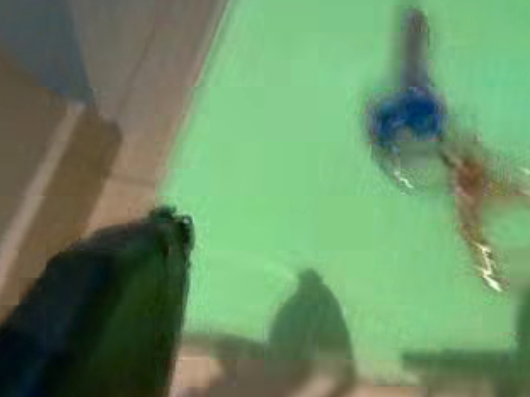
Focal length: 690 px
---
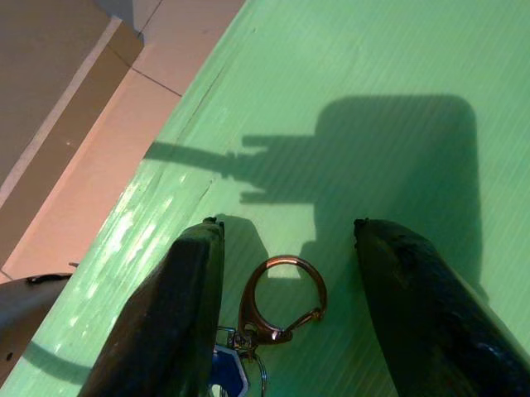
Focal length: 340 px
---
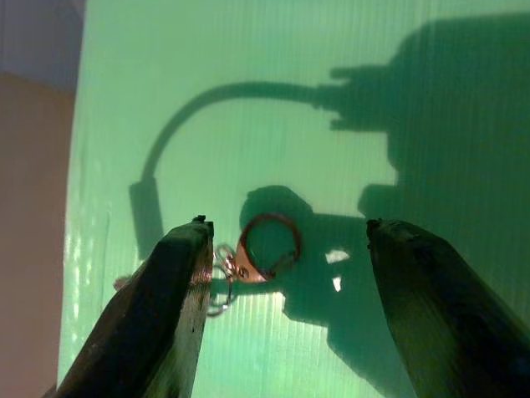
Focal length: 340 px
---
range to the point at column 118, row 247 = 5.9 inches
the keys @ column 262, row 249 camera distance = 5.1 inches
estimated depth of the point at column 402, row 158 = 4.6 inches
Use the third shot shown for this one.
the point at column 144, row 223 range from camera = 5.7 inches
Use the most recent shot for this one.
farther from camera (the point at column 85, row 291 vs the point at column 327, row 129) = the point at column 85, row 291
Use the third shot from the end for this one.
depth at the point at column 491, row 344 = 5.7 inches
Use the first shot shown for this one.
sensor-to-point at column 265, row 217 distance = 6.8 inches
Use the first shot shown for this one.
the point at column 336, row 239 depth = 6.4 inches
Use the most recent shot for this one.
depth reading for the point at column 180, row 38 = 5.3 inches
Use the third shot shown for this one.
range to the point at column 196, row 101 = 5.3 inches
